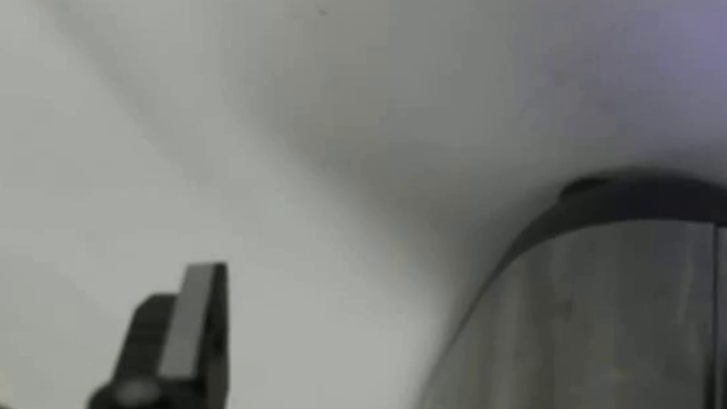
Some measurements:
camera-to-point x=321, y=153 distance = 22.6 cm
point x=704, y=387 range from camera = 16.7 cm
depth margin point x=273, y=397 over point x=514, y=141 = 9.8 cm
